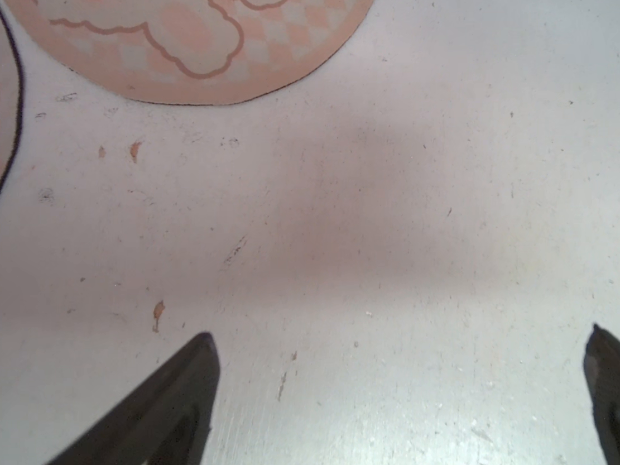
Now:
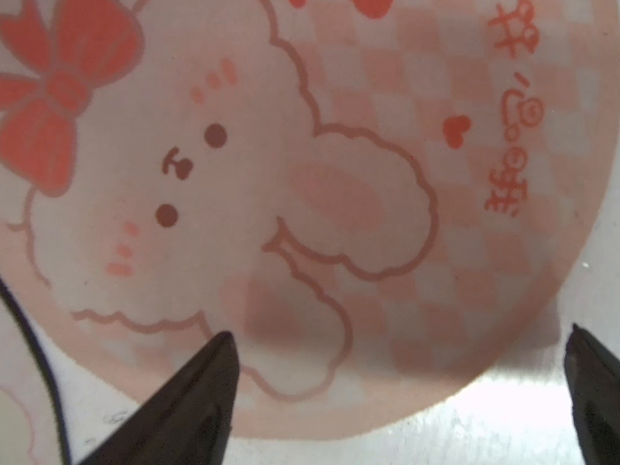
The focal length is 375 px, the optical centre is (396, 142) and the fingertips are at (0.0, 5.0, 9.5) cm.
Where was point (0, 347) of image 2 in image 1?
out of view
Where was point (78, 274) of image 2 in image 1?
out of view
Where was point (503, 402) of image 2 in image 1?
[334, 84]
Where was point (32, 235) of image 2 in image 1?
out of view
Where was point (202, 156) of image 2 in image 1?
out of view
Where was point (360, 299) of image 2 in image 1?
[249, 19]
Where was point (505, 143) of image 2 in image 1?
out of view
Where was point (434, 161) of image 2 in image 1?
out of view
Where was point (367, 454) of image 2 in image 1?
[249, 119]
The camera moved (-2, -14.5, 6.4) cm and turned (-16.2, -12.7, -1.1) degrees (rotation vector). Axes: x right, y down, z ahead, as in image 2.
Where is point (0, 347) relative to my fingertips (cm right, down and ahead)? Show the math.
Same point in image 1: out of view, so can't triangulate
Depth: about 10.7 cm
Right of the camera: about -11.4 cm
Down from the camera: about 5.5 cm
Offset = (right, down, depth) - fingertips = (-11.4, 5.5, 10.7) - (0.0, 5.0, 9.5) = (-11.4, 0.5, 1.2) cm
Would closing now pinch that exact spot? no
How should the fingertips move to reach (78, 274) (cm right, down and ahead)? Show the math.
Same point in image 1: out of view, so can't triangulate
Depth: about 10.5 cm
Right of the camera: about -8.9 cm
Down from the camera: about 3.5 cm
Offset = (right, down, depth) - fingertips = (-8.9, 3.5, 10.5) - (0.0, 5.0, 9.5) = (-8.9, -1.5, 1.0) cm
Would closing now pinch that exact spot? no
